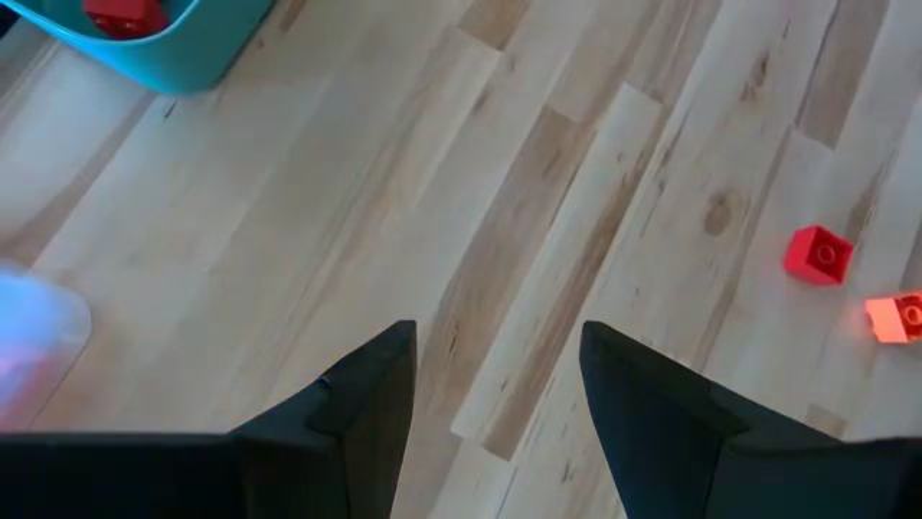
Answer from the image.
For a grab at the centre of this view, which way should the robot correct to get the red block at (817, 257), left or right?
Right.

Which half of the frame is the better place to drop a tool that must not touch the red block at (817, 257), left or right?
Left.

